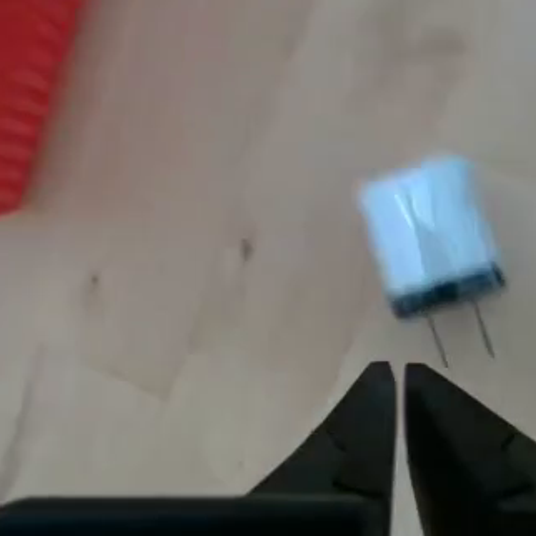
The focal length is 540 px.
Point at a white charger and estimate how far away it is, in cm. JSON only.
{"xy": [433, 237], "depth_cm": 12.7}
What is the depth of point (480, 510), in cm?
6.3
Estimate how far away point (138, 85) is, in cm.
16.0
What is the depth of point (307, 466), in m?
0.065
